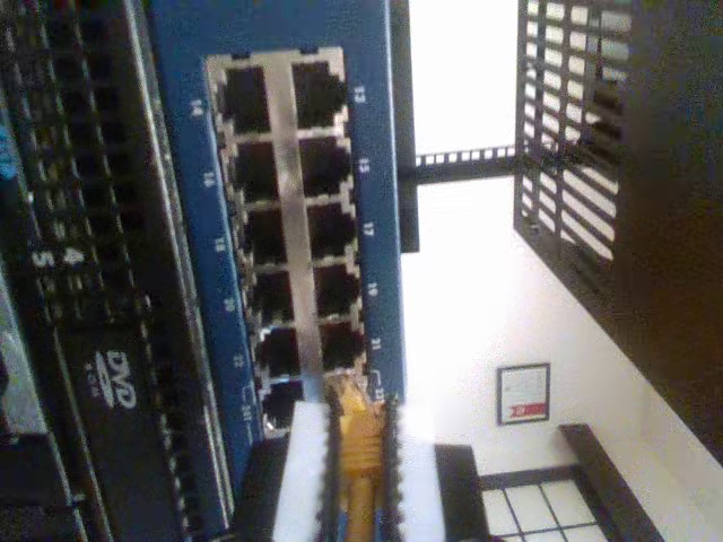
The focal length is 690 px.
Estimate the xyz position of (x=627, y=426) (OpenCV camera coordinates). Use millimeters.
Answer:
(1047, 640, 2816)

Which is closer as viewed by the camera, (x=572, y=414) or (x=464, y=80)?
(x=464, y=80)

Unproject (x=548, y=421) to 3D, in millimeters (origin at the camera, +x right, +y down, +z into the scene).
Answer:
(725, 622, 2808)

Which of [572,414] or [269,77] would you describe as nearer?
[269,77]

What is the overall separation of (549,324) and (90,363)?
8.803ft

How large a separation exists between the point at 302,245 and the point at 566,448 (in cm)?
290.9

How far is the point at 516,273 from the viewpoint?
2.648m

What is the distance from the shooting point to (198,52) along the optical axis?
129 millimetres

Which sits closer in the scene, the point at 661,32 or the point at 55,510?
the point at 55,510

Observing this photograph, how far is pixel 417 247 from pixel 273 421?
2553 millimetres

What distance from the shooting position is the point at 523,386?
9.062ft

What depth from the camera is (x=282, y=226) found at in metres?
0.145

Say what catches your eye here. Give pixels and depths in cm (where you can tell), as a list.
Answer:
- blue switch [373, 68]: 13.5 cm
- cable [358, 434]

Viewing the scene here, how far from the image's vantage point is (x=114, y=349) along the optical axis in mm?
139

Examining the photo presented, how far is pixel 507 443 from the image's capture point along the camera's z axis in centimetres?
282.5

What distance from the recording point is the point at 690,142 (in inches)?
12.11

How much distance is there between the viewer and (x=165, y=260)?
0.438 ft

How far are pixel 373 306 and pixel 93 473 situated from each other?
0.070 meters
